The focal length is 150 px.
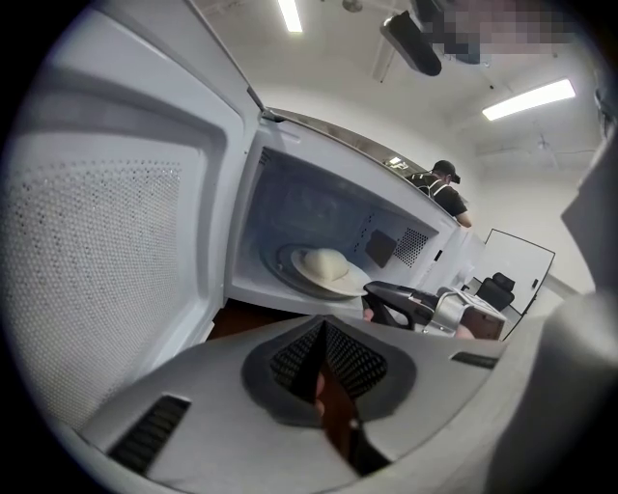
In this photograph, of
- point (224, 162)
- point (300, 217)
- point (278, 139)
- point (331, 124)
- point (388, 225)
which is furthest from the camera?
point (331, 124)

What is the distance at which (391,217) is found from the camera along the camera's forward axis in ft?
1.001

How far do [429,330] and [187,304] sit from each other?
247 millimetres

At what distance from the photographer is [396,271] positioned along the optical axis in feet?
0.854

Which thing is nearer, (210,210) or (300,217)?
(210,210)

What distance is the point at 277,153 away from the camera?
4.87 inches

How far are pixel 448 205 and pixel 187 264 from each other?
3.719 ft

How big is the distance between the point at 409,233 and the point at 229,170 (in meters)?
0.291

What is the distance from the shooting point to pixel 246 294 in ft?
0.623

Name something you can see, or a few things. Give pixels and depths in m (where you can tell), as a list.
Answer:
- open door (98, 271)
- person (446, 188): 0.676 m
- pale dish (323, 265)

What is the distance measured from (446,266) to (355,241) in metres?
0.249

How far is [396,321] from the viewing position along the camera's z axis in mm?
168

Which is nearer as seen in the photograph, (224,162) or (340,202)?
(224,162)

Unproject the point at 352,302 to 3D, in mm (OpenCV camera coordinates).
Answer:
(70, 107, 257)

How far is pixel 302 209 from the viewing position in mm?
379

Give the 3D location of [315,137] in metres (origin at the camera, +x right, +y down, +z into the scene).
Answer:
(0.000, -0.098, 0.115)

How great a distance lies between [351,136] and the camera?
6.763ft

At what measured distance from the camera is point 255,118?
0.087m
